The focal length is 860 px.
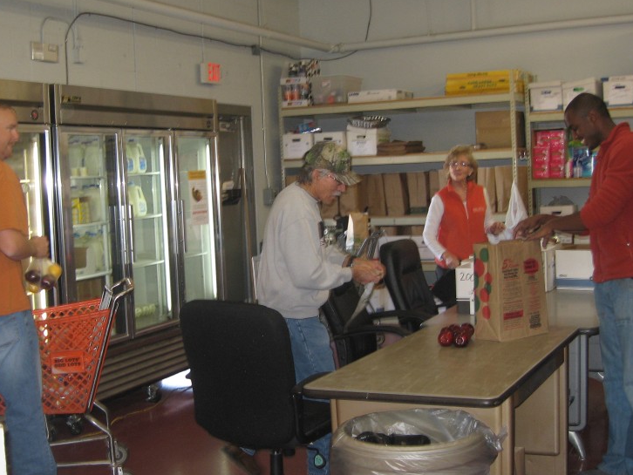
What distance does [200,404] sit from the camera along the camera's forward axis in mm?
3478

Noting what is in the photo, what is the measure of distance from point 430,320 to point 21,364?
193cm

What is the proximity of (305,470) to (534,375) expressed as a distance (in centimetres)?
166

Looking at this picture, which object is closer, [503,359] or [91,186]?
[503,359]

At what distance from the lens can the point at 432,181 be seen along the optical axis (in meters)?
8.07

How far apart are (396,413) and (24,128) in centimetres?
315

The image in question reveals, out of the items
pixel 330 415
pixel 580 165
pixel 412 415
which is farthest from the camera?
pixel 580 165

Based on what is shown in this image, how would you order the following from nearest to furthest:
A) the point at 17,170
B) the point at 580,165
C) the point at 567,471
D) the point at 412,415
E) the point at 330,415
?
1. the point at 412,415
2. the point at 330,415
3. the point at 567,471
4. the point at 17,170
5. the point at 580,165

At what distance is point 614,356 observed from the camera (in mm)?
3800

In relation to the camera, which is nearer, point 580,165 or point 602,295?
point 602,295

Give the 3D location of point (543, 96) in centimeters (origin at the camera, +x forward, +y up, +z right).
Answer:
(770, 125, 201)

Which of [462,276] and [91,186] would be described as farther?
[91,186]

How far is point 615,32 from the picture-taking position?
8010mm

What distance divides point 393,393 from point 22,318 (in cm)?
171

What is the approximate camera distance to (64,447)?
4.97 metres

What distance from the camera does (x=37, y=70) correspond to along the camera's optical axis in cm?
538

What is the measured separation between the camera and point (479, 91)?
781cm

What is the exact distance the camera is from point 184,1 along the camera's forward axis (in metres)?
7.04

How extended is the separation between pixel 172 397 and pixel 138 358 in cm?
39

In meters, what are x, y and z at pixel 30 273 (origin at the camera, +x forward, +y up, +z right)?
(3.92, -0.16, -1.31)

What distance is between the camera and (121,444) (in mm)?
4562

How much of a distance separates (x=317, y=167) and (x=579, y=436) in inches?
81.8

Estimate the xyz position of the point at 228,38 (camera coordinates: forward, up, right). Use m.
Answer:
(7.58, 1.75, -0.78)
